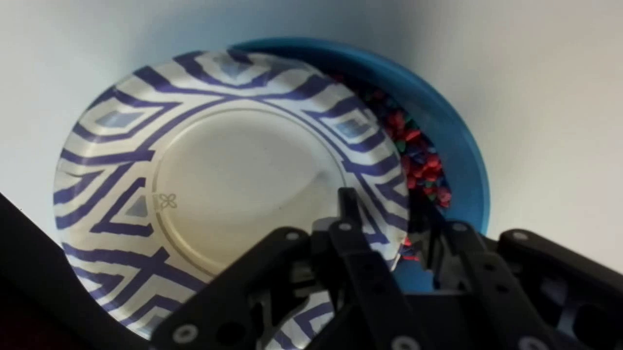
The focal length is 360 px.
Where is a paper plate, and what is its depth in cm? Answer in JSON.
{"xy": [215, 149], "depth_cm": 19.0}
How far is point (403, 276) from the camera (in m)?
0.21
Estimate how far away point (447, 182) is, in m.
0.18
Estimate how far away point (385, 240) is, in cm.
15.6
